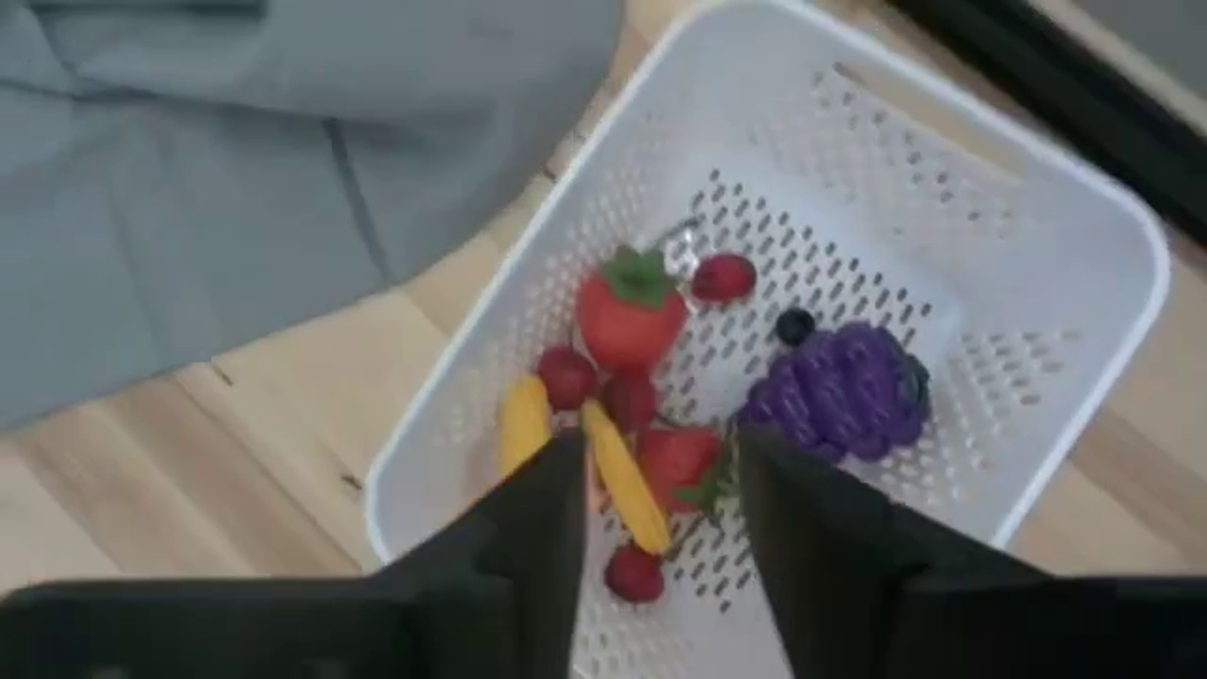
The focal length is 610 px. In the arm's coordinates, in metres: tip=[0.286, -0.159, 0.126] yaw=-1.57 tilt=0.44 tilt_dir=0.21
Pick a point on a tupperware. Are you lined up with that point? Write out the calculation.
Tupperware: at (1057, 210)
Where the gripper would land: (665, 413)
Gap right in the picture ≈ 0.109 m
Gap up in the picture ≈ 0.060 m
Picture right, in the arm's axes = (cos(yaw), sin(yaw)) = (cos(-1.57), sin(-1.57)) = (0.001, -1.000)
Picture up, in the arm's axes = (-sin(yaw), cos(yaw)) = (1.000, 0.001)
Move = gap right · picture right + gap up · picture up = 0.109 · (0.001, -1.000) + 0.060 · (1.000, 0.001) = (0.060, -0.109) m
New position = tip + move = (0.286, -0.159) + (0.060, -0.109) = (0.346, -0.268) m
Length of the move = √(0.060² + (-0.109)²) = 0.124 m
Lined up (within 0.02 m)? 0.124 ≥ 0.02, so no
